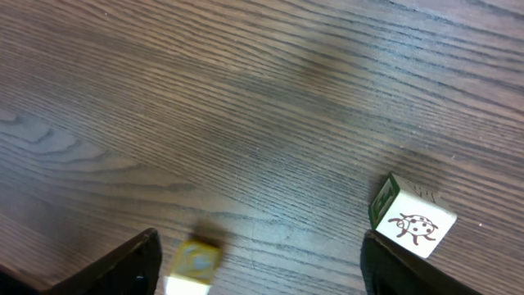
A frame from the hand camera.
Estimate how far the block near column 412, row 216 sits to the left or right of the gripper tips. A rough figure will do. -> 8 cm right
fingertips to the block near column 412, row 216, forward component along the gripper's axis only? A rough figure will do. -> 4 cm
